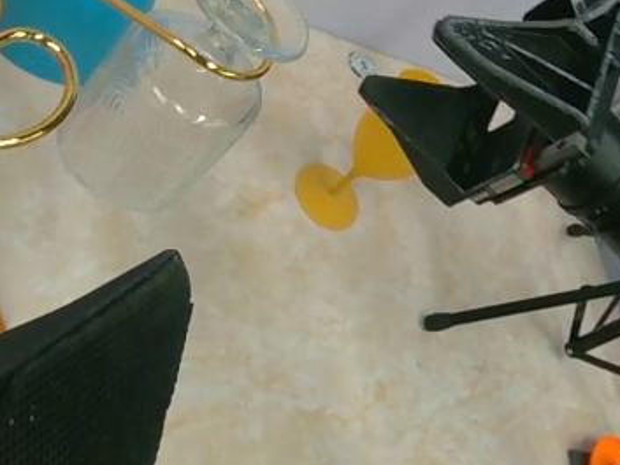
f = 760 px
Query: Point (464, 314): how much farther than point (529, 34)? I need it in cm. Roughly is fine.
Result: By about 39 centimetres.
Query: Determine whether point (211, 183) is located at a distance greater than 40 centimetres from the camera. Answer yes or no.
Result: yes
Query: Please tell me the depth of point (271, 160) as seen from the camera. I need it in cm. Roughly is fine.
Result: I'd estimate 75 centimetres.
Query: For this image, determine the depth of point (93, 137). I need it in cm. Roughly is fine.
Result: That's 35 centimetres.
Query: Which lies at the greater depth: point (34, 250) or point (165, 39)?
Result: That's point (34, 250).
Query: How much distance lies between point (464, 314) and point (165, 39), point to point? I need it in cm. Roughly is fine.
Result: It comes to 52 centimetres.
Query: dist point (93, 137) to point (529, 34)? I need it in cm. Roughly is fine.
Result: 21 centimetres or so.
